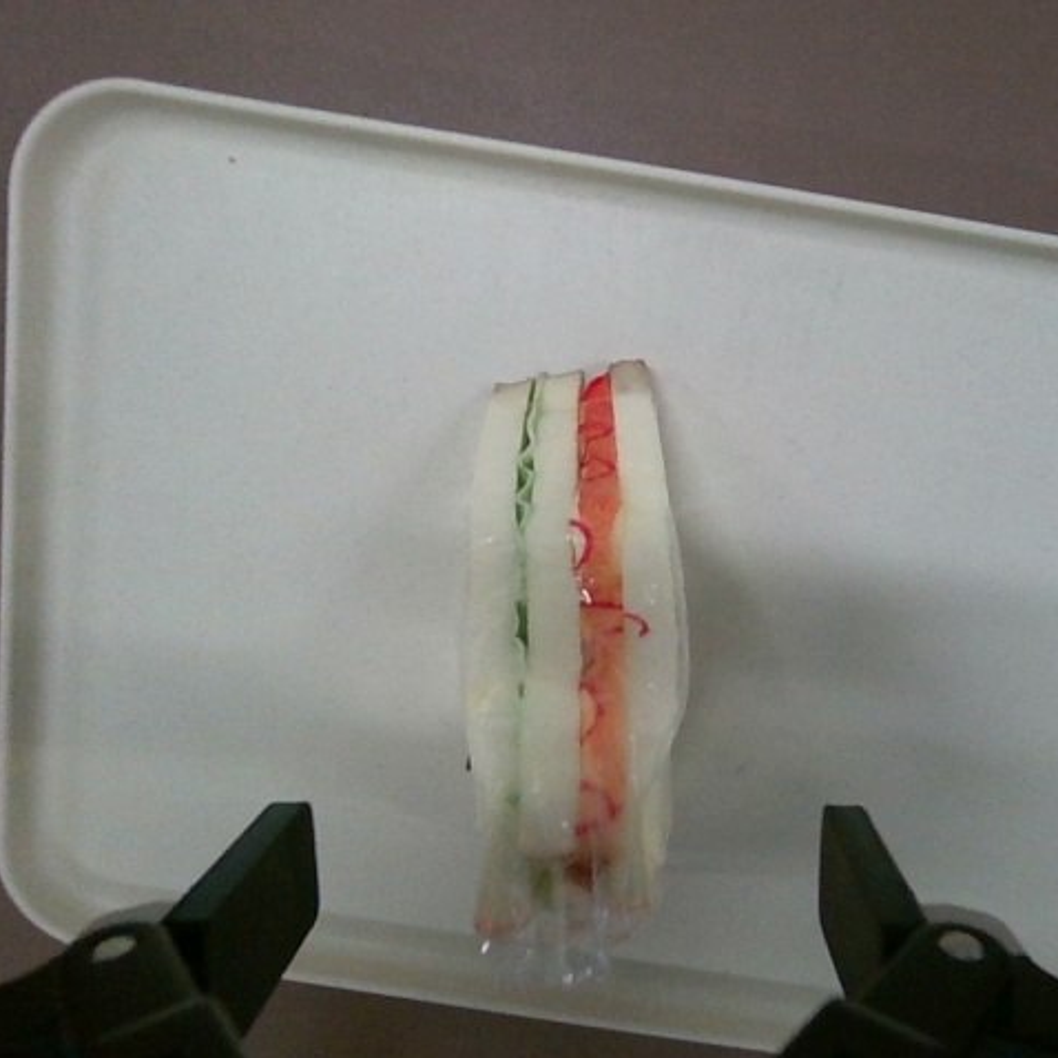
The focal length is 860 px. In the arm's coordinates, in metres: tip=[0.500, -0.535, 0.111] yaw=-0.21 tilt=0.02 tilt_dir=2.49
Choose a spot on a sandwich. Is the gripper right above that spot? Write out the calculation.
Sandwich: at (574, 665)
Going straight down, the gripper lands at: (579, 792)
Gap right in the picture: about -0.002 m
Gap up in the picture: about 0.020 m
Picture right, in the arm's axes = (cos(yaw), sin(yaw)) = (cos(-0.21), sin(-0.21)) = (0.978, -0.208)
Picture up, in the arm's axes = (-sin(yaw), cos(yaw)) = (0.208, 0.978)
Move = gap right * picture right + gap up * picture up = -0.002 * (0.978, -0.208) + 0.020 * (0.208, 0.978) = (0.002, 0.020) m
New position = tip + move = (0.500, -0.535) + (0.002, 0.020) = (0.502, -0.515) m
Distance to move = sqrt(0.002^2 + 0.020^2) = 0.02010 m
Lined up (within 0.02 m)? 0.02010 >= 0.02, so no
